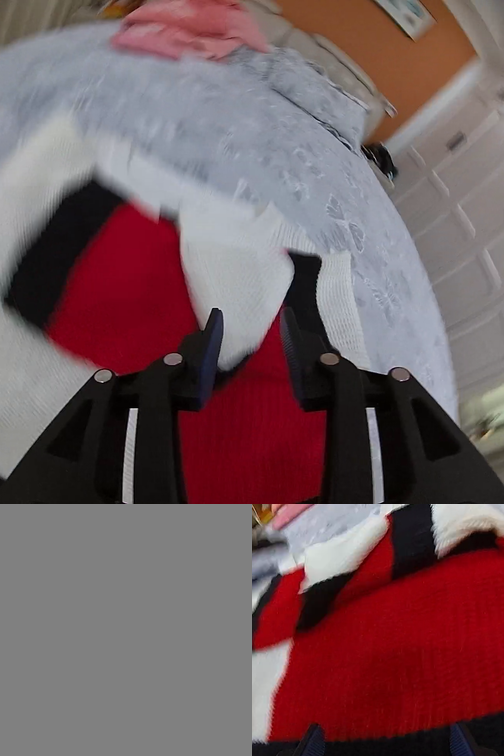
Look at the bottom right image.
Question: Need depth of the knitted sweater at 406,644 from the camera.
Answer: 16.4 cm

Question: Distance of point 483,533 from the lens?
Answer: 18.9 cm

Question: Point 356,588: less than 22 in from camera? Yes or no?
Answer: yes

